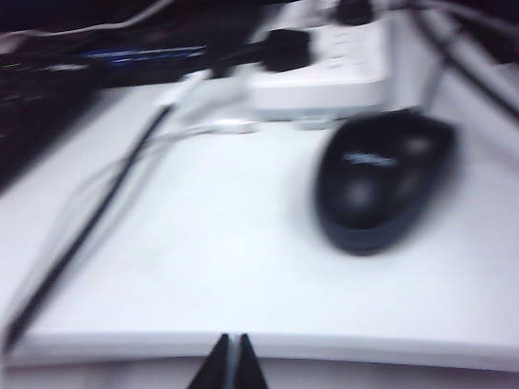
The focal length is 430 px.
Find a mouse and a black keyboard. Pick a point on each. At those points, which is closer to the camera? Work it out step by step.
Mouse: at (385, 161), depth ≈ 18.5 cm
Black keyboard: at (24, 99), depth ≈ 29.0 cm
Compare the depths: 18.5 < 29.0
Closer: mouse
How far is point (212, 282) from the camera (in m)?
0.182
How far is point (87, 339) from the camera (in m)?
0.169
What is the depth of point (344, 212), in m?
0.182
